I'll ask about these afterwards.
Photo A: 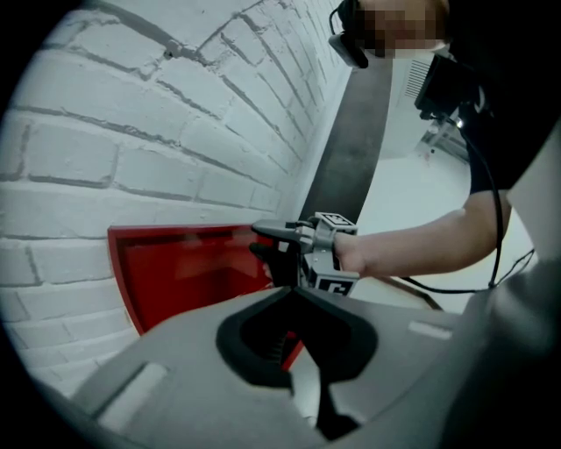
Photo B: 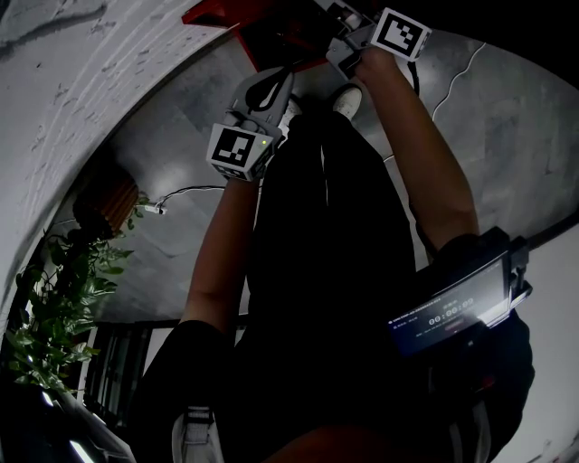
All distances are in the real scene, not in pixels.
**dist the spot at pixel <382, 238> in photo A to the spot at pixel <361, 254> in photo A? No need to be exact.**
4 centimetres

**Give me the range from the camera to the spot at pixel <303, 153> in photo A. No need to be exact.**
40 centimetres

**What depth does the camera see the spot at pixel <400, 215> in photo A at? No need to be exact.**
224 centimetres

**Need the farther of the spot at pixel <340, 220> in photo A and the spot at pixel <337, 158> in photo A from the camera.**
the spot at pixel <337, 158> in photo A

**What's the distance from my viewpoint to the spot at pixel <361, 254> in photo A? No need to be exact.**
17 centimetres

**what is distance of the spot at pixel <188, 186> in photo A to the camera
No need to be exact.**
17 centimetres

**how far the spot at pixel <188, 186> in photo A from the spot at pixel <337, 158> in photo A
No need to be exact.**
46 centimetres

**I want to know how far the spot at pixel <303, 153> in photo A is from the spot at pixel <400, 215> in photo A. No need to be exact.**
302 centimetres

